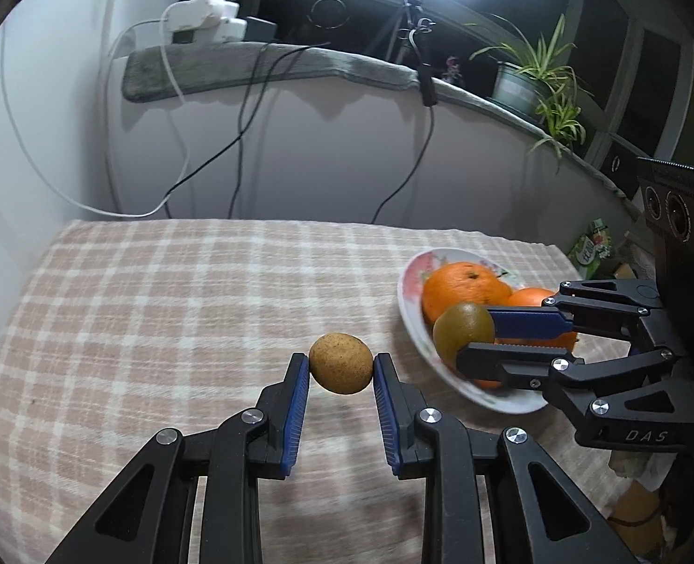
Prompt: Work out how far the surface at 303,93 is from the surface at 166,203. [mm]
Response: 283 mm.

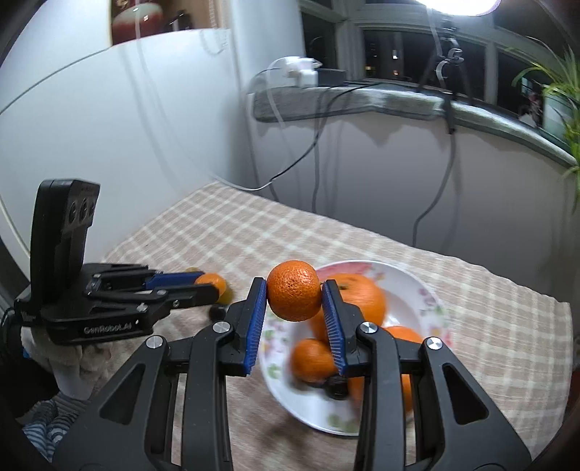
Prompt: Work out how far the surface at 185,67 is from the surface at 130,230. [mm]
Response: 377 mm.

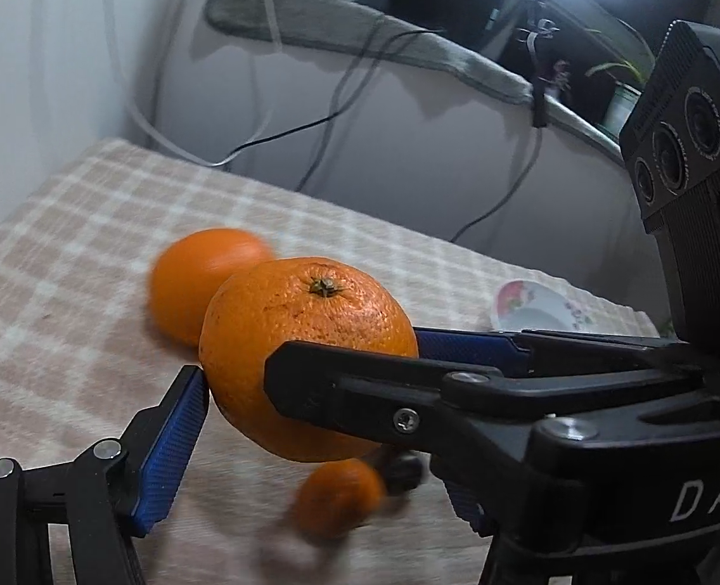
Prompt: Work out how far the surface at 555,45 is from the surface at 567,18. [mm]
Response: 116 mm.

